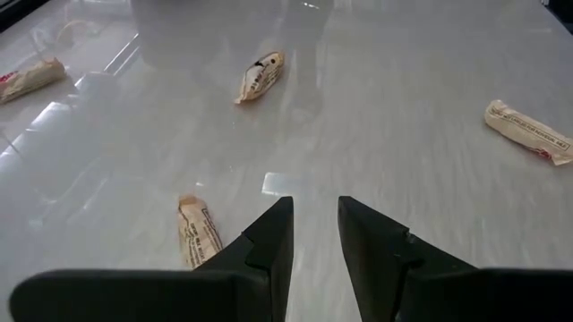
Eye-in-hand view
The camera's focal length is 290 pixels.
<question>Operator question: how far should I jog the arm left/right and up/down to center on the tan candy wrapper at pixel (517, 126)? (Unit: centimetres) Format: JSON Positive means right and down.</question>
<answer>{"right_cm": 18.8, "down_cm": -0.1}</answer>
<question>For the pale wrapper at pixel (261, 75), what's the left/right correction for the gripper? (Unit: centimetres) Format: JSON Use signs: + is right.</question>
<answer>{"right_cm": -3.8}</answer>
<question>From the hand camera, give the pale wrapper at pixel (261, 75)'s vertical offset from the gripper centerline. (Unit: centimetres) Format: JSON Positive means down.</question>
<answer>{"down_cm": -4.0}</answer>
